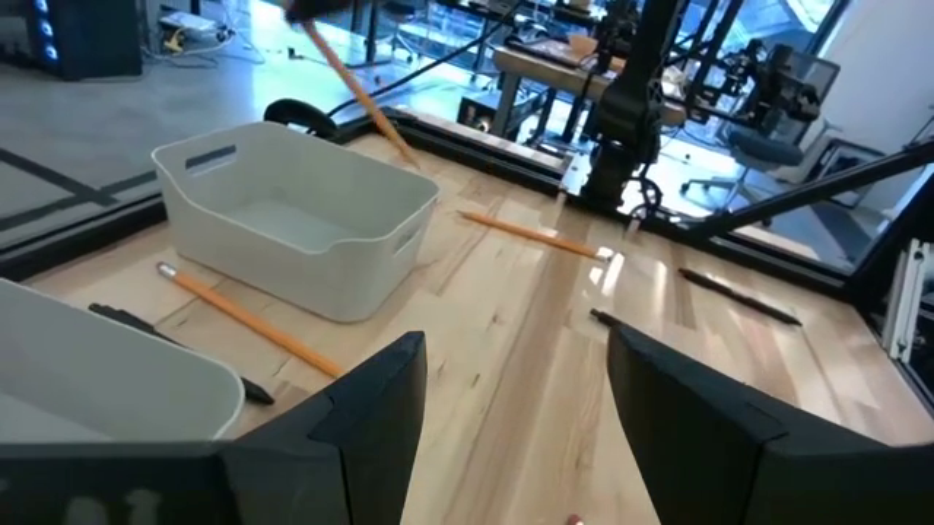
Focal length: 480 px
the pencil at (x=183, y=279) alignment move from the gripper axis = 22.9 centimetres to the left, 7.3 centimetres down
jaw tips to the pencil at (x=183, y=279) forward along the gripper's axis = 23.2 centimetres
